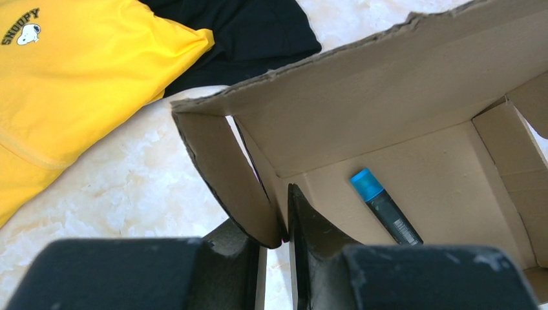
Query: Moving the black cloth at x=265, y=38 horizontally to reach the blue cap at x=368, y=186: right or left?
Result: right
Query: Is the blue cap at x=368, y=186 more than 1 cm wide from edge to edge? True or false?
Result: true
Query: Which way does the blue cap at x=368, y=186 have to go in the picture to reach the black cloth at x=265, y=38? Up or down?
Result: up
